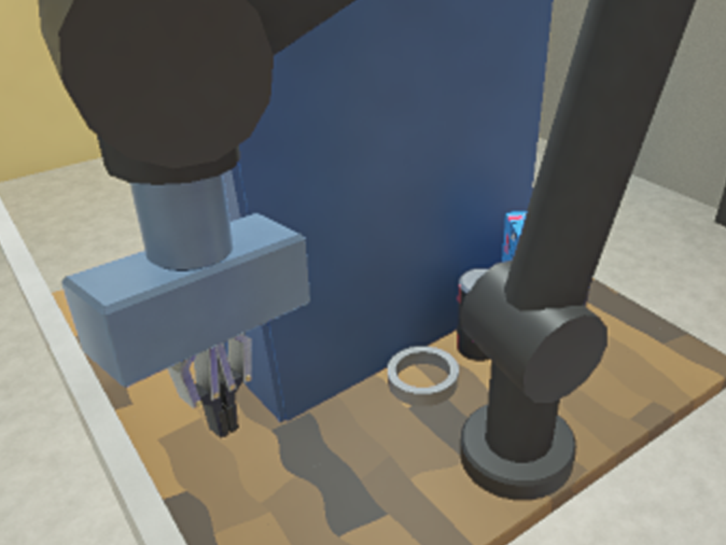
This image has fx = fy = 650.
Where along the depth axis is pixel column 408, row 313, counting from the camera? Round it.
approx. 91 cm
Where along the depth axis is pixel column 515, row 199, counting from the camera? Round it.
approx. 94 cm
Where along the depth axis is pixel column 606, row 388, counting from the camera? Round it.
approx. 86 cm
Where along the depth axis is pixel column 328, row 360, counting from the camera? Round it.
approx. 85 cm
